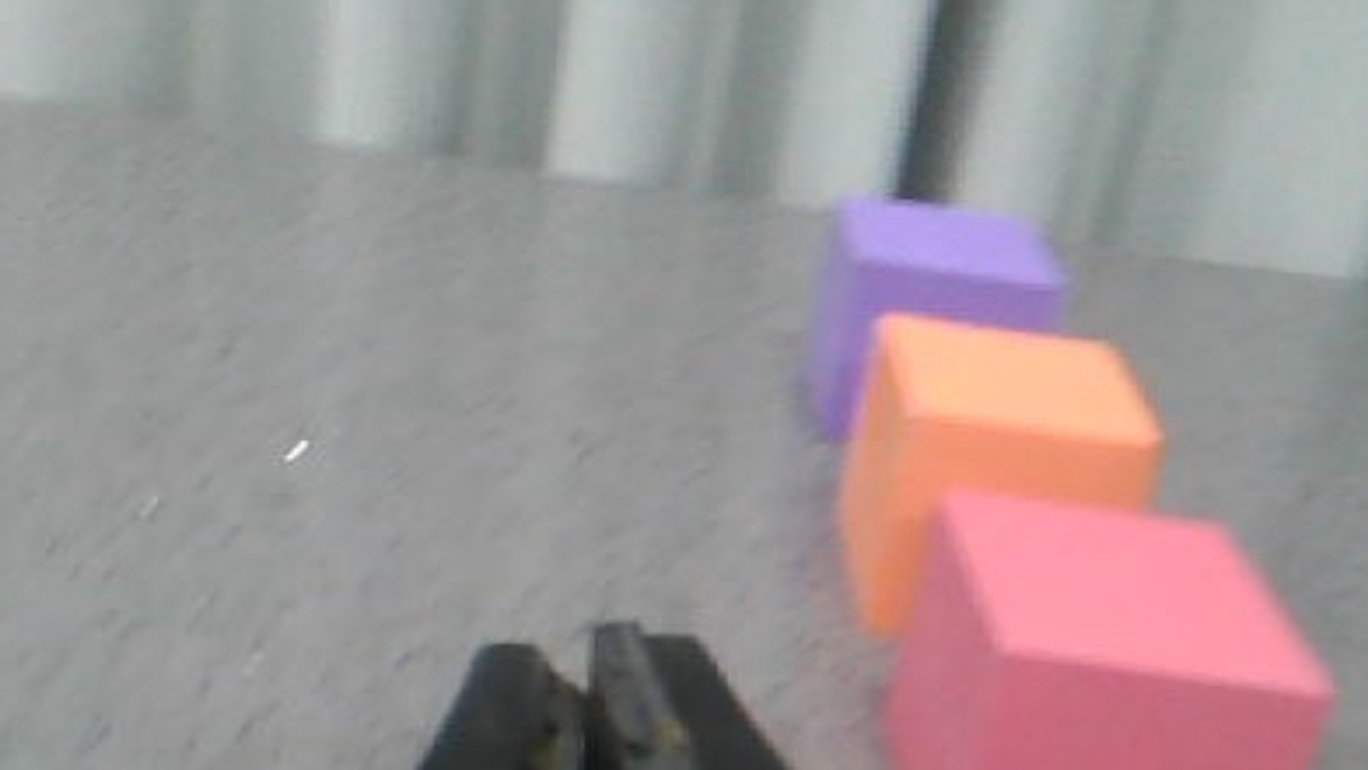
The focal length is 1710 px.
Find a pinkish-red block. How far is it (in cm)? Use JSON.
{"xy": [1110, 701], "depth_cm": 30.7}
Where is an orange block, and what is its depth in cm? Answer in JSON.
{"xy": [984, 407], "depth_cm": 39.8}
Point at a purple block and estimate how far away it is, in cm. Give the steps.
Position in the image: (900, 257)
Edge pixels: (811, 334), (1026, 225)
Size in the image = √((1026 - 811)² + (334 - 225)²) = 241 px
True size ≈ 7.7 cm
Depth = focal length × true size / size in the image = 1710 × 7.7 / 241 = 54.6 cm
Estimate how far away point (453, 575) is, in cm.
41.3
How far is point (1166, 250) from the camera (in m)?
0.77
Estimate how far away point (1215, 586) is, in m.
0.34
